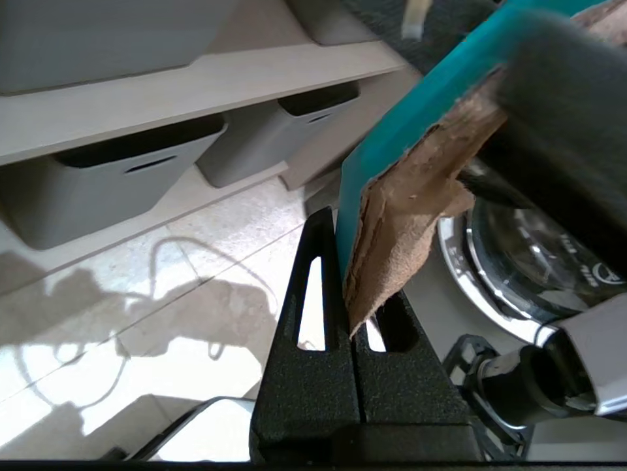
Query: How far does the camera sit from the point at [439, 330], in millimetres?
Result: That's 1013 mm.
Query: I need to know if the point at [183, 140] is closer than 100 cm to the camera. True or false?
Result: True.
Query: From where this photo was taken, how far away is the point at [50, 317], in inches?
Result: 27.3 in, roughly.
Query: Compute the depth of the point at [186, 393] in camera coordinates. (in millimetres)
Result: About 776 mm.
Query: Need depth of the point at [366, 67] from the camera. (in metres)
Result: Depth: 0.777 m.
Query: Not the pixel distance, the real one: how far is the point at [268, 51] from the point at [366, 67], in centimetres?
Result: It comes to 23.5 cm.
